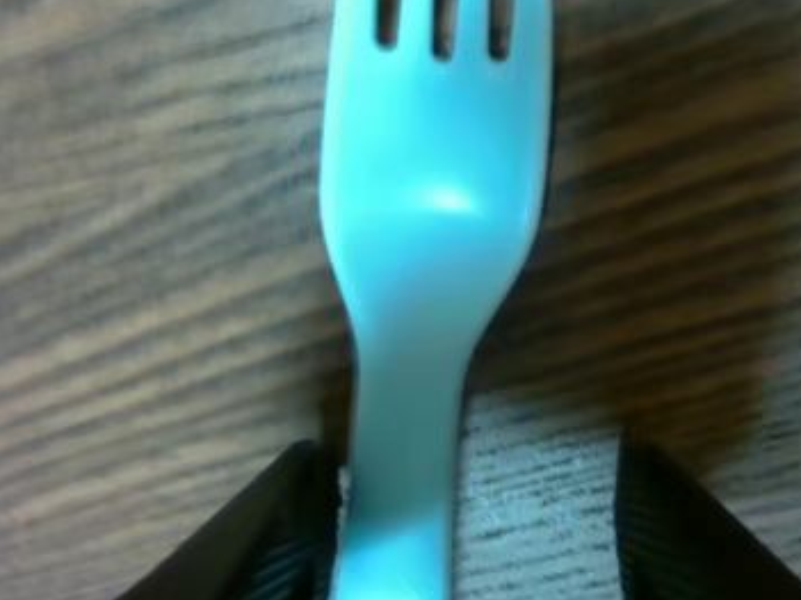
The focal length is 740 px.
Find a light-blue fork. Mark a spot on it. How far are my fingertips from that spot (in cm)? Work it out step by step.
Where the fingertips would meet: pixel (462, 485), depth ≈ 9.5 cm
Light-blue fork: pixel (437, 124), depth ≈ 8.3 cm
Forward = object depth - fingertip depth = 8.3 - 9.5 = -1.2 cm
Right of the fingertips ≈ -0.3 cm
Down from the fingertips ≈ -4.5 cm
Total distance = √(forward² + right² + down²) = √((-1.2)² + (-0.3)² + (-4.5)²) = 4.7 cm
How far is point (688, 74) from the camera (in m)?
0.082
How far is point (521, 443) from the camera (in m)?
0.098
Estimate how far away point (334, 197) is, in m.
0.087
